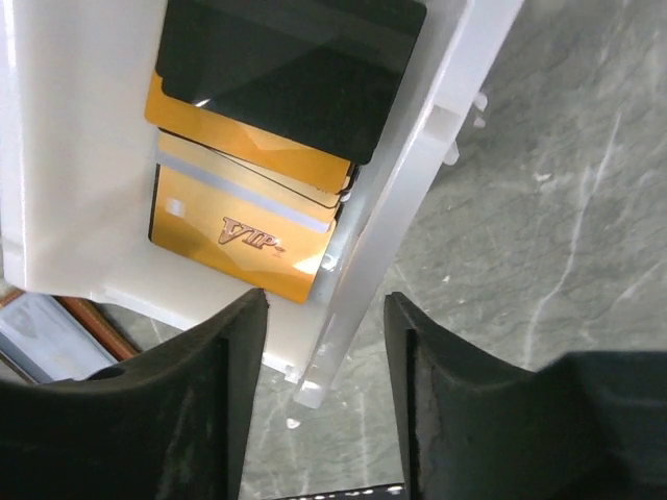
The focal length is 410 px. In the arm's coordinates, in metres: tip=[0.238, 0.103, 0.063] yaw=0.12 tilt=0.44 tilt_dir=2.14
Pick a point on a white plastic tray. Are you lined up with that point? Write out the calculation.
White plastic tray: pixel (77, 57)
Spot straight below the gripper: (332, 293)
Gap right in the picture: about -0.079 m
Gap up in the picture: about 0.078 m
Picture right, in the arm's axes = (cos(yaw), sin(yaw)) = (cos(0.12), sin(0.12)) = (0.993, 0.120)
Picture up, in the arm's axes = (-sin(yaw), cos(yaw)) = (-0.120, 0.993)
Move = gap right * picture right + gap up * picture up = -0.079 * (0.993, 0.120) + 0.078 * (-0.120, 0.993) = (-0.088, 0.068) m
Goal = tip + move = (0.238, 0.103) + (-0.088, 0.068) = (0.150, 0.171) m
Distance to move = sqrt((-0.088)^2 + 0.068^2) = 0.111 m
Lined up (within 0.02 m)? 0.111 >= 0.02, so no
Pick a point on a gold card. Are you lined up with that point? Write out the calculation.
Gold card: pixel (276, 153)
Spot straight below the gripper: (332, 293)
Gap right in the picture: about -0.030 m
Gap up in the picture: about 0.042 m
Picture right, in the arm's axes = (cos(yaw), sin(yaw)) = (cos(0.12), sin(0.12)) = (0.993, 0.120)
Picture up, in the arm's axes = (-sin(yaw), cos(yaw)) = (-0.120, 0.993)
Move = gap right * picture right + gap up * picture up = -0.030 * (0.993, 0.120) + 0.042 * (-0.120, 0.993) = (-0.035, 0.038) m
Goal = tip + move = (0.238, 0.103) + (-0.035, 0.038) = (0.203, 0.141) m
Distance to move = sqrt((-0.035)^2 + 0.038^2) = 0.052 m
Lined up (within 0.02 m)? 0.052 >= 0.02, so no
